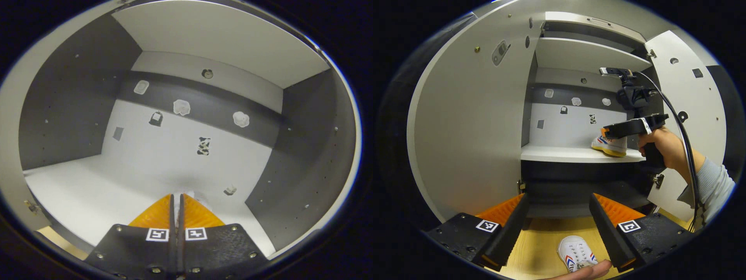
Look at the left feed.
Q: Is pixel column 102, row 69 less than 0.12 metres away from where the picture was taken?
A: No
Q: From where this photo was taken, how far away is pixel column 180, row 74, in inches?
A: 12.6 inches
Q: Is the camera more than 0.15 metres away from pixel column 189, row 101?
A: Yes
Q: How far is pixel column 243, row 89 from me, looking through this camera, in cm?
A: 31.1 centimetres
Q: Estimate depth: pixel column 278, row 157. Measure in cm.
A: 26.0 centimetres
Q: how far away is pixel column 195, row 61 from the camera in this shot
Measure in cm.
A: 31.4 centimetres
